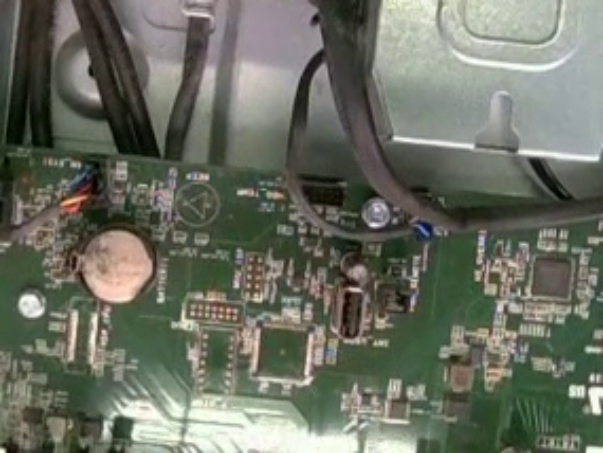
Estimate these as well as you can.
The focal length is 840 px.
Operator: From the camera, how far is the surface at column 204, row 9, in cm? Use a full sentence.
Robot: The surface at column 204, row 9 lies at roughly 24.0 cm from the camera.
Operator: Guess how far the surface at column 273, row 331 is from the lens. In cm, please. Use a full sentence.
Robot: The surface at column 273, row 331 appears at a camera distance of 24.0 cm.
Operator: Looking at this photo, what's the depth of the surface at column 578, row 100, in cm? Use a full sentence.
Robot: The range from the camera to the surface at column 578, row 100 is 15.7 cm.
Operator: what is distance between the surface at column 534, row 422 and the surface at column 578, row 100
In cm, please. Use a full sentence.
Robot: Between the surface at column 534, row 422 and the surface at column 578, row 100, the distance is 12.1 cm.
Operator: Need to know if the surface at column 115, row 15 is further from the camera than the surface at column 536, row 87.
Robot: Yes
